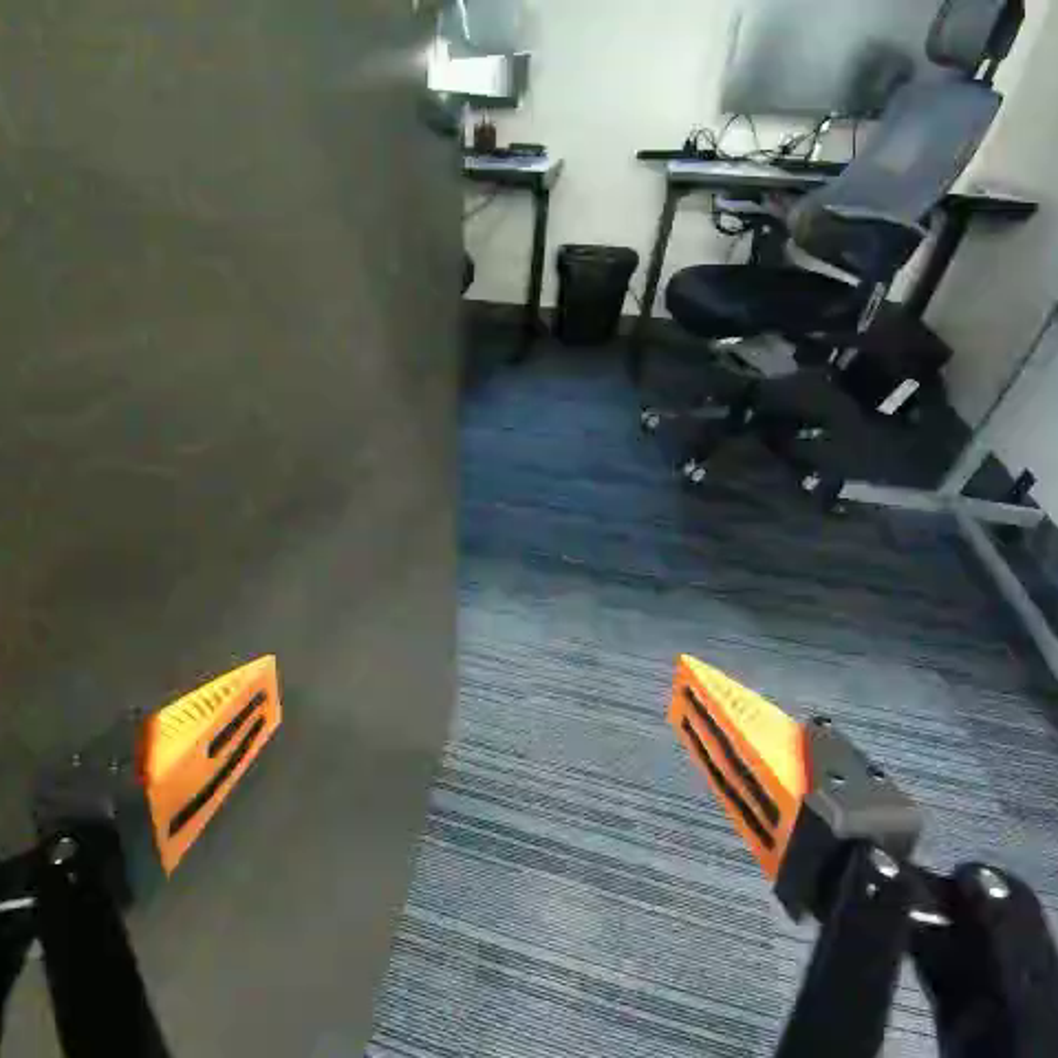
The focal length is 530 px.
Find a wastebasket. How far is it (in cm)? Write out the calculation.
Position in the image: (596, 294)
Edges: (558, 293), (624, 297)
Size in the image = √((624 − 558)² + (297 − 293)²) = 66 px
True size ≈ 31.1 cm
Distance from the camera = focal length × true size / size in the image = 530 × 31.1 / 66 = 249.7 cm
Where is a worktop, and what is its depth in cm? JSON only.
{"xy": [741, 175], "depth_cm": 178.5}
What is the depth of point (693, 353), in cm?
252.2
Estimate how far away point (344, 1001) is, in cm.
54.8
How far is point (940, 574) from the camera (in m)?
1.40
